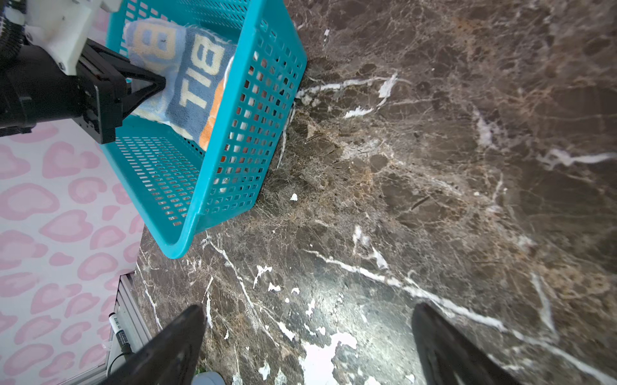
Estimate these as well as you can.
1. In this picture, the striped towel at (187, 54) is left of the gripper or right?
left
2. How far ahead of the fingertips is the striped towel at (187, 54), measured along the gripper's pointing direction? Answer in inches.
approx. 9.8 in
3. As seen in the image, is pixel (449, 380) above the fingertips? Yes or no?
no
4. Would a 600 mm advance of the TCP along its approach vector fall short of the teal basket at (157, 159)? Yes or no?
no
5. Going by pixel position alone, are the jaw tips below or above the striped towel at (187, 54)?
below
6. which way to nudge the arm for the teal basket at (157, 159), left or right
left
